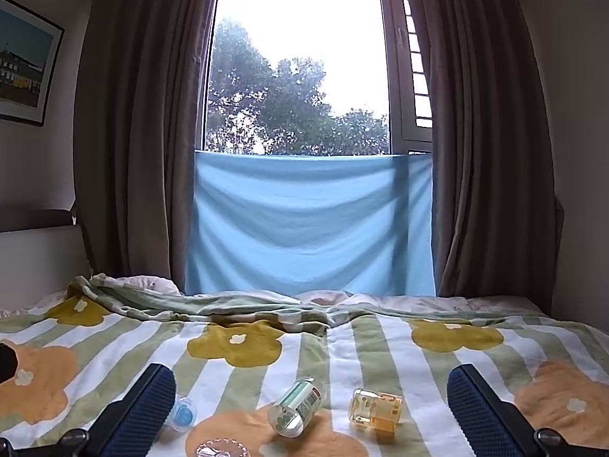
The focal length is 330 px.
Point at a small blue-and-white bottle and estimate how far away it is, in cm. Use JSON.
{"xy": [181, 414], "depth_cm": 45.5}
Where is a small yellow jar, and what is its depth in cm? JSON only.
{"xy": [375, 408], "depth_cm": 46.5}
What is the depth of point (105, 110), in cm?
106.0
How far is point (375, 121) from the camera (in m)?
1.295
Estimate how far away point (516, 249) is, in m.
1.155
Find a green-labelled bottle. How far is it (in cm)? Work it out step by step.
Location: (297, 406)
Endpoints: (285, 393), (310, 418)
Apparent size = √((310 - 285)² + (418 - 393)²) = 35 px
Real size ≈ 5.4 cm
Depth = focal length · real size / apparent size = 330 · 5.4 / 35 = 50.9 cm
